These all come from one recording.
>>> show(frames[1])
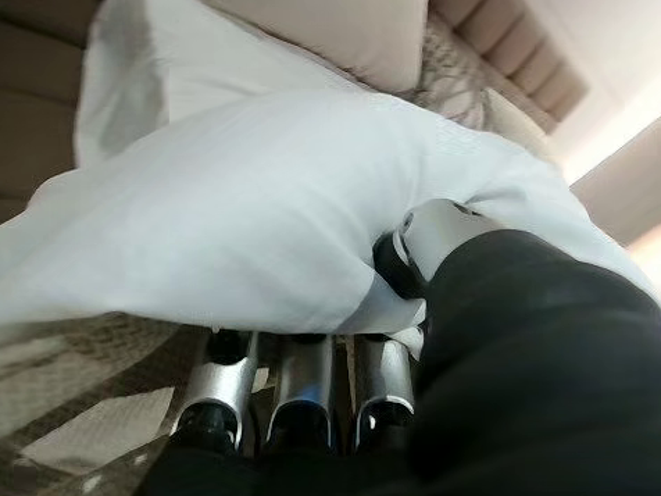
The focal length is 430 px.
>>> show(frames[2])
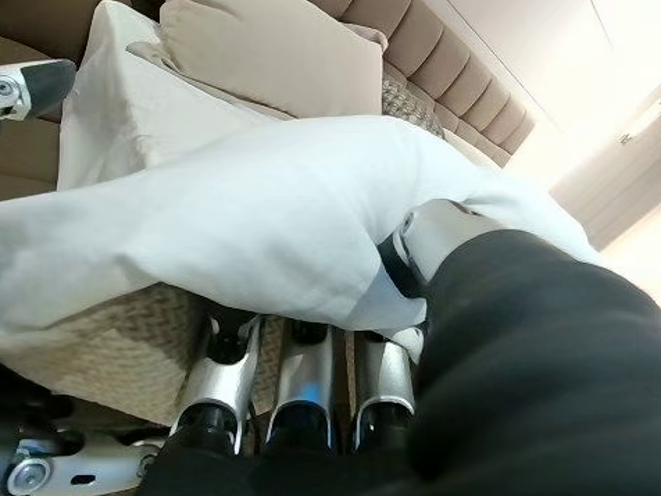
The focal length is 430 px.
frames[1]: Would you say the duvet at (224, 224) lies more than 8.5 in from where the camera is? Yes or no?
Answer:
no
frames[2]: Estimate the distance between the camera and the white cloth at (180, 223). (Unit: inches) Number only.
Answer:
3.4
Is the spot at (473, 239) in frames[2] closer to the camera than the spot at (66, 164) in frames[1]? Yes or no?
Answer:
yes
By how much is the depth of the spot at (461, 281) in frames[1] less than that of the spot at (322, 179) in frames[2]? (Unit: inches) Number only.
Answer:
1.0
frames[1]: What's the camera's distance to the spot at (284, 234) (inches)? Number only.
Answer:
3.6
